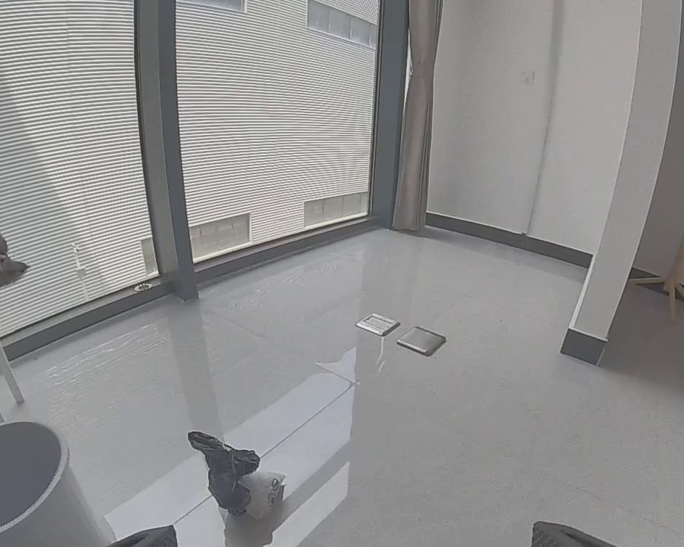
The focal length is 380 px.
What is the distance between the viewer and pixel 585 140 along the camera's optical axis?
190.2 cm

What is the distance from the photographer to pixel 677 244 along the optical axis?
1.697m

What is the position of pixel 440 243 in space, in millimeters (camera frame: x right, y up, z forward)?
(590, 190, 2238)

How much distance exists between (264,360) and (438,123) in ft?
6.634

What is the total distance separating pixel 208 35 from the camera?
1.373 metres

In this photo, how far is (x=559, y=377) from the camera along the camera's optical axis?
99.4 cm

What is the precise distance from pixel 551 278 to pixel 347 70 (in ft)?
5.192

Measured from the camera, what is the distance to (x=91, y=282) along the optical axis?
123.3 centimetres

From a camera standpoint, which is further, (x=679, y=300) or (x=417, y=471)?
(x=679, y=300)

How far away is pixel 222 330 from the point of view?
3.920ft

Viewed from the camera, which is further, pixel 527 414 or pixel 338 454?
pixel 527 414

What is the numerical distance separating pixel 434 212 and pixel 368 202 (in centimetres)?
47.3

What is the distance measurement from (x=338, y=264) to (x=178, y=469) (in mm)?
1263

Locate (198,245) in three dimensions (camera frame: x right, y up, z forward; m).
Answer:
(-0.622, 0.133, 1.592)

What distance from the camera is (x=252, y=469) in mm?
537

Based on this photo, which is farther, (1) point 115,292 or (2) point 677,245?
(2) point 677,245

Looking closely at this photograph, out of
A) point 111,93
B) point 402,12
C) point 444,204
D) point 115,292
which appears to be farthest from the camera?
point 444,204

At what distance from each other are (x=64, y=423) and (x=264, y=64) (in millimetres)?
1601

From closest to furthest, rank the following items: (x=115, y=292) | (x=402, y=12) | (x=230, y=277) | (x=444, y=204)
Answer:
(x=115, y=292) → (x=230, y=277) → (x=402, y=12) → (x=444, y=204)

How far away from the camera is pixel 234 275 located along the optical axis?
163.8cm

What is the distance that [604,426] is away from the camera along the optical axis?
0.792 metres

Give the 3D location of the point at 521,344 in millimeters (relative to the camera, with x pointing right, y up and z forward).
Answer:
(602, -224, 1165)

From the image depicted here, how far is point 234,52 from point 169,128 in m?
0.546
